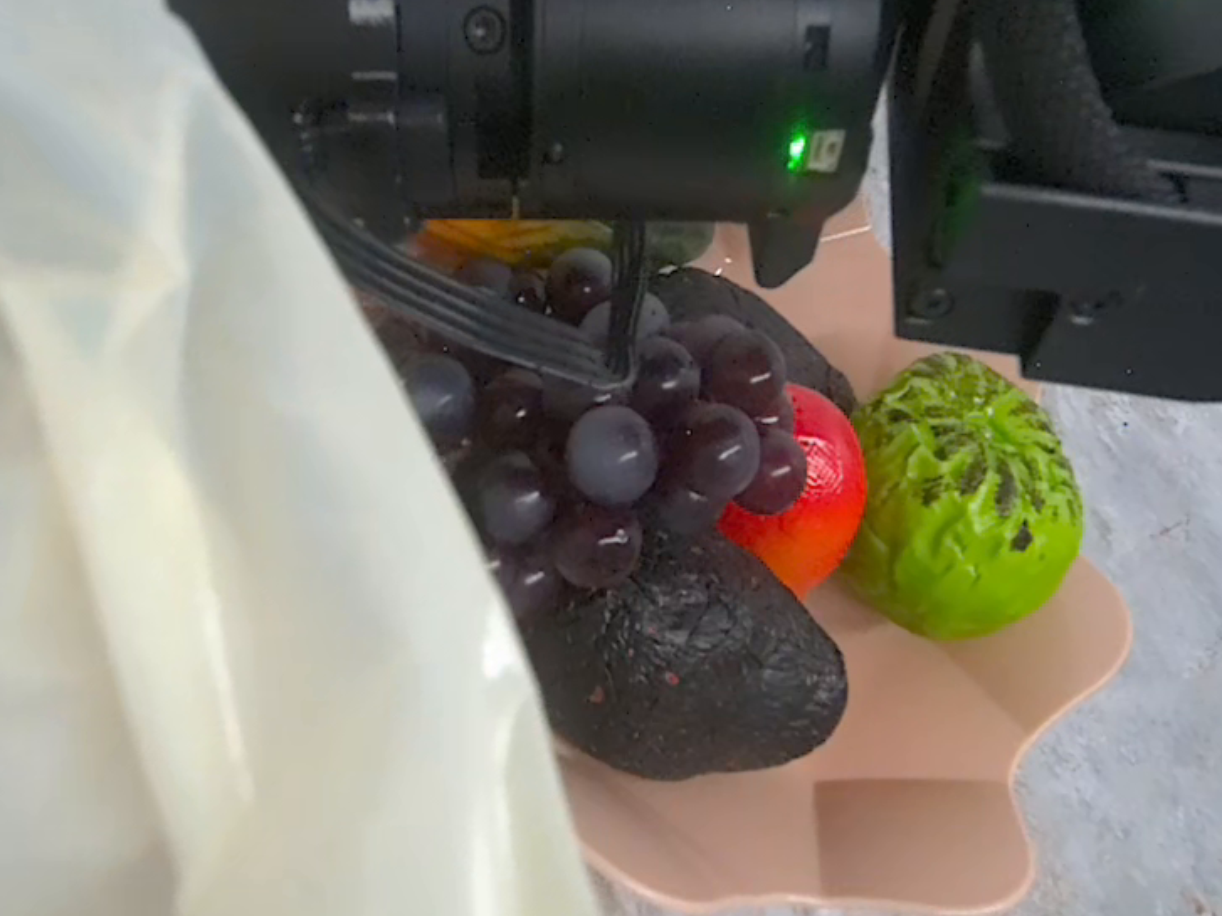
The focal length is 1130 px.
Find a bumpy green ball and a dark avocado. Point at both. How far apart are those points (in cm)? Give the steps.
Bumpy green ball: pixel (960, 560), depth ≈ 29.5 cm
Dark avocado: pixel (691, 671), depth ≈ 25.7 cm
Gap across the image ≈ 7.8 cm
Depth gap = 29.5 - 25.7 = 3.8 cm
Distance = sqrt(gap across the image^2 + depth gap^2) = sqrt(7.8^2 + 3.8^2) = 8.7 cm
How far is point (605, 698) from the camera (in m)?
0.258
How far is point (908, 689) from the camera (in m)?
0.329
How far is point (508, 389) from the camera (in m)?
0.238
